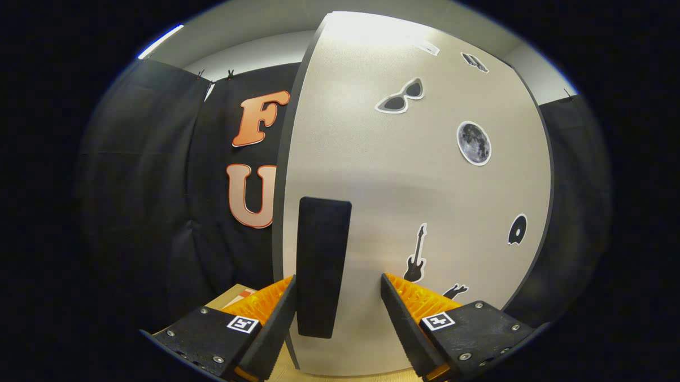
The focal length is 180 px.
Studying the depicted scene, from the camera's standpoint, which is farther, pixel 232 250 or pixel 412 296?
pixel 232 250

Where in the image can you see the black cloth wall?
[140,188]

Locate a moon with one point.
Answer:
(473, 143)

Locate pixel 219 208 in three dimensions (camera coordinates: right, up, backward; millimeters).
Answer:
(-608, -92, -789)

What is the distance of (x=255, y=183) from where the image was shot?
70.2 centimetres

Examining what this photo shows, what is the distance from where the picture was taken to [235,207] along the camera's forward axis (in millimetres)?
743

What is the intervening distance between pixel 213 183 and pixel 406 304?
40.22 inches

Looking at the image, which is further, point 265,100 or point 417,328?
point 265,100

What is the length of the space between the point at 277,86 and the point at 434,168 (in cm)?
85.5

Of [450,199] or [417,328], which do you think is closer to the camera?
[417,328]

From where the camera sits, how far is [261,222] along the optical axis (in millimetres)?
689

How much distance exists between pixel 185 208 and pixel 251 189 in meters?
0.686

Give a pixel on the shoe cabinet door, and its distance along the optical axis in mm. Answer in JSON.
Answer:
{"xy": [423, 188], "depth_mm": 146}

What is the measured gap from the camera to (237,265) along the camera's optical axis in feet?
2.439

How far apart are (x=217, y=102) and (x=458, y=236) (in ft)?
4.265

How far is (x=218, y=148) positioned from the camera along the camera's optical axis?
80.2 cm

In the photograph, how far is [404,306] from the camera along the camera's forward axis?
0.088 metres

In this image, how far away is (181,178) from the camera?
0.883 m

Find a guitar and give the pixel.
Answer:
(416,256)

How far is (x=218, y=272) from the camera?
0.790 m

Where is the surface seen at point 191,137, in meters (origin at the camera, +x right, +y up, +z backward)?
(-0.990, 0.430, -0.896)
